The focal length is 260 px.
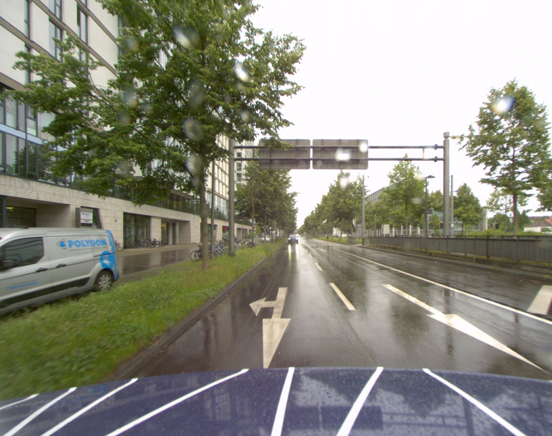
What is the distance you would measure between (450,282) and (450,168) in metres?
6.40

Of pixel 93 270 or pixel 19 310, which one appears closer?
pixel 19 310

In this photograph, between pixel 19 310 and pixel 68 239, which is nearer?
pixel 19 310

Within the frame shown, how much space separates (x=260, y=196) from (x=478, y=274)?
2453 centimetres

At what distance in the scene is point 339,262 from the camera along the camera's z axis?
1472 centimetres

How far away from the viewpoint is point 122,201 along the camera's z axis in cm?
2581

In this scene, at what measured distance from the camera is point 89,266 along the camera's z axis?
6.83 m

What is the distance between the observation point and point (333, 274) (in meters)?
10.8

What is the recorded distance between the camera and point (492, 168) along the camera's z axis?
1034cm

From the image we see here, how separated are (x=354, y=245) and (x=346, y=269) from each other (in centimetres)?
2224

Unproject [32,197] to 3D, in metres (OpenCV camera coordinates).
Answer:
(-15.03, -1.21, 17.40)

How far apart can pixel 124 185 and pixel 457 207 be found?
56573 millimetres

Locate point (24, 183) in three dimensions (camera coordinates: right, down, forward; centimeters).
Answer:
(-1509, -202, 1707)

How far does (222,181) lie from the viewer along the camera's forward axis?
6104 centimetres

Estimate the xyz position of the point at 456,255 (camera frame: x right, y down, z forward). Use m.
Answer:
(8.83, 1.79, 12.07)

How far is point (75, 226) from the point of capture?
65.6 feet

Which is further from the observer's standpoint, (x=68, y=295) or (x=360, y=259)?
(x=360, y=259)

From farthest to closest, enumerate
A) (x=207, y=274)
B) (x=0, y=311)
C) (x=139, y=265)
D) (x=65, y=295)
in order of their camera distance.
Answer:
(x=139, y=265)
(x=207, y=274)
(x=65, y=295)
(x=0, y=311)

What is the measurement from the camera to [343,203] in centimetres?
3671

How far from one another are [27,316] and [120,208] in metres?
21.9

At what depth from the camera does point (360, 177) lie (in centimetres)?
3851

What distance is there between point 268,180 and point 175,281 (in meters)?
21.6

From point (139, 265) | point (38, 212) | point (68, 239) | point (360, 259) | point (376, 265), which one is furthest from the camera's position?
point (38, 212)
